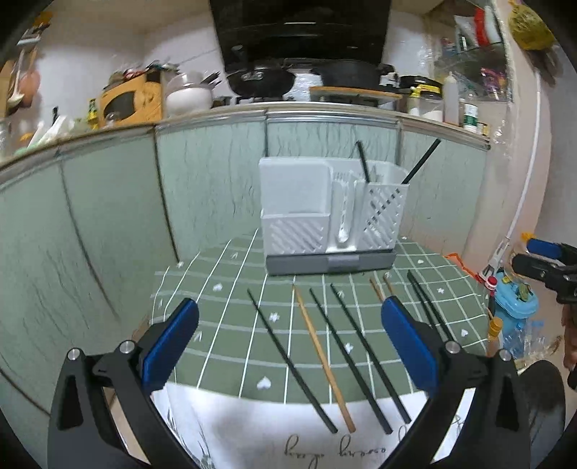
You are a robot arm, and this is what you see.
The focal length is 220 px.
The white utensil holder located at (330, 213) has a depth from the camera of 34 centimeters.
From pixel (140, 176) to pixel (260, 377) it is 78 centimeters.
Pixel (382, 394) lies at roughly 18 centimeters from the camera.
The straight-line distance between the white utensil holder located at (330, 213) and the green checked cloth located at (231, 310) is 21 centimeters.
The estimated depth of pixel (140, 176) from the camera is 65 centimeters.
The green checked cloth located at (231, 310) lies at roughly 30 centimeters from the camera.
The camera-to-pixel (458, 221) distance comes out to 73 centimeters.
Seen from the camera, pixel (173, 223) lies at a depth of 87 centimeters.
